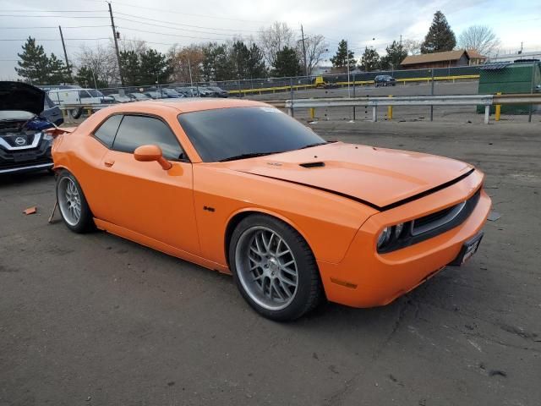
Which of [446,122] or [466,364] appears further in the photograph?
[446,122]

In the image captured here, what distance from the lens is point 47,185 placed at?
25.3 feet

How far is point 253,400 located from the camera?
7.28 ft

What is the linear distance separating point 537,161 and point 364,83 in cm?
3446

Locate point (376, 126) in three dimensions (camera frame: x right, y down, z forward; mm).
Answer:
(3203, -2310, 12969)

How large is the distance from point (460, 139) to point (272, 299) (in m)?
8.45

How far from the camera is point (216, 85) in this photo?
104 ft

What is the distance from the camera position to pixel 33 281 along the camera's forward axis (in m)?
3.75

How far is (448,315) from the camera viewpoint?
9.56ft

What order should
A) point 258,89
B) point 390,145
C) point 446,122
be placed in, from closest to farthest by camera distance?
point 390,145 < point 446,122 < point 258,89

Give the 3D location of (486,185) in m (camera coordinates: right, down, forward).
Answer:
(3.07, -0.25, 6.11)

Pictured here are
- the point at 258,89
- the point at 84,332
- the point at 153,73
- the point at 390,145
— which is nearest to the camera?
the point at 84,332

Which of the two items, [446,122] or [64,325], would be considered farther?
[446,122]

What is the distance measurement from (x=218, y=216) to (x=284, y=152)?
34.6 inches

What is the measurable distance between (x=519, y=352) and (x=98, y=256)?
11.8ft

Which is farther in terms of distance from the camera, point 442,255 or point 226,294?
point 226,294

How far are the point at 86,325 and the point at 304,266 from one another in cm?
161

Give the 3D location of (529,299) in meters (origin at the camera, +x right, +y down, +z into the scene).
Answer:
(1.84, 0.69, 3.05)

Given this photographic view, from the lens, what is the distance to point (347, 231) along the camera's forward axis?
2387mm

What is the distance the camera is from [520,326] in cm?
274

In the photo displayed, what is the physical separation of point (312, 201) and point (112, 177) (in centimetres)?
225

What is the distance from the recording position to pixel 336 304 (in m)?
3.11

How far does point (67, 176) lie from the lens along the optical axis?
4.79m
